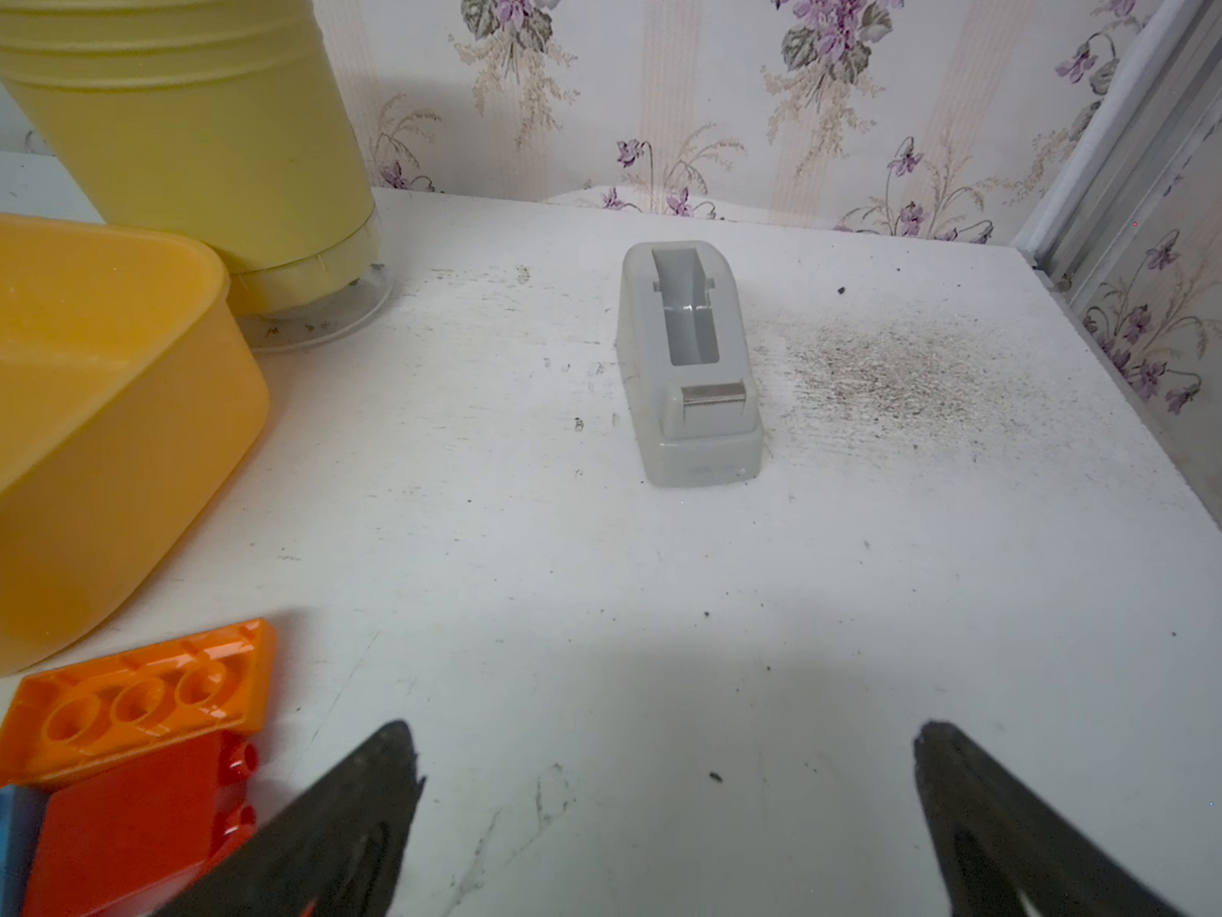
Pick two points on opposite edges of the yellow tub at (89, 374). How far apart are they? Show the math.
Physical size ≈ 15.3 cm
Edge pixels: (93, 225), (93, 626)
Apparent size = 626 - 225 = 401 px
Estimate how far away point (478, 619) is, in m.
0.18
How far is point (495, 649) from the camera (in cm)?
17.9
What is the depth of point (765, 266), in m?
0.35
